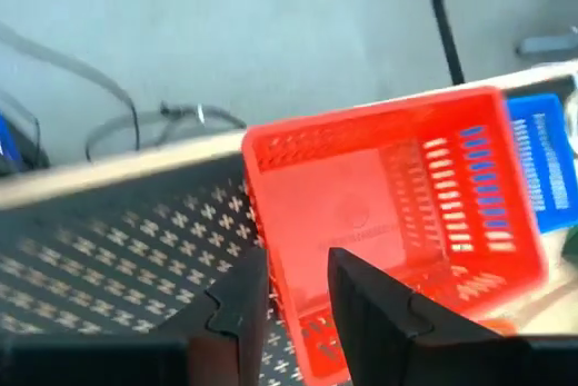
Query: to reach the red basket at (387, 179) do the jaws go right? Return JSON.
Result: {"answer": true}
Query: Distance the end effector must still advance to draw level with the red basket at (387, 179)? Measure in m. Return JSON.
Result: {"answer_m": 0.131}
